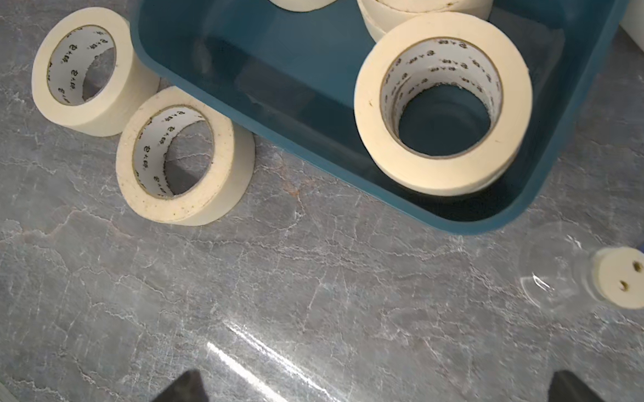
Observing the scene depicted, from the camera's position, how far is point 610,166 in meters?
0.262

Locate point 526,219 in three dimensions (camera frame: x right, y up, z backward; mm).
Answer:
(164, -14, -277)

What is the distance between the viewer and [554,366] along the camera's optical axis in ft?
0.849

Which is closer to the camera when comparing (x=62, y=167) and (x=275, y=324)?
(x=275, y=324)

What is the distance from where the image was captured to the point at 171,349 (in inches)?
14.28

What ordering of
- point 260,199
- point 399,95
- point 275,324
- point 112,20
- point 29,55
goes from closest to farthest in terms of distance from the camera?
point 399,95, point 275,324, point 260,199, point 112,20, point 29,55

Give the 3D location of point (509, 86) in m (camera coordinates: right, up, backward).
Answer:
(0.122, 0.070, -0.223)

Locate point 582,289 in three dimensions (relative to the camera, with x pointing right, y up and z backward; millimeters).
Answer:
(197, -62, -258)

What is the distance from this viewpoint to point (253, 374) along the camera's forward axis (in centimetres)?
33.4

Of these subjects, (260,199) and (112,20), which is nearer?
(260,199)

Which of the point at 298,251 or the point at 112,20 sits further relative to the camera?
the point at 112,20

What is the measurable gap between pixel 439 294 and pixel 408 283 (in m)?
0.025

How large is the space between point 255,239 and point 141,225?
0.405 ft

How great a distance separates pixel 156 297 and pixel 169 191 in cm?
9.3

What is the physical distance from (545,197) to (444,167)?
0.368ft

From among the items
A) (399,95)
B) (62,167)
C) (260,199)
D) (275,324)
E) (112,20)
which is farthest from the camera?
(62,167)

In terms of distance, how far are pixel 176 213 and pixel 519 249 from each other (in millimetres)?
285

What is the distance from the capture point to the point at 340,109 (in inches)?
13.23

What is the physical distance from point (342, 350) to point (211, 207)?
159 mm

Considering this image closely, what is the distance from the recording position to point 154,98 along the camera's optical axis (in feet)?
1.189

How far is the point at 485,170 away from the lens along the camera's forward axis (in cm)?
22.0

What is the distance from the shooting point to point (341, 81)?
340 mm

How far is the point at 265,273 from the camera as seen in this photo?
1.124ft
